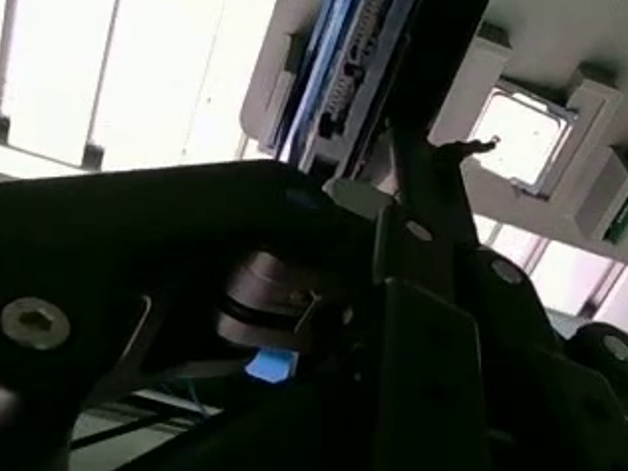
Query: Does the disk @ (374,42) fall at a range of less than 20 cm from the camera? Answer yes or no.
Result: yes
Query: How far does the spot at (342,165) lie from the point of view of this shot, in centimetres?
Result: 16.4 cm
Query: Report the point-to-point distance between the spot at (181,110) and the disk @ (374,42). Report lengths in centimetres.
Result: 18.7 cm
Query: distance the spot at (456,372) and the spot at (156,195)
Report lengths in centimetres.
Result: 4.6 cm
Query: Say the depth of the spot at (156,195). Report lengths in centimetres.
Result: 10.6 cm
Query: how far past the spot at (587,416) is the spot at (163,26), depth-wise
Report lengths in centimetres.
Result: 22.0 cm
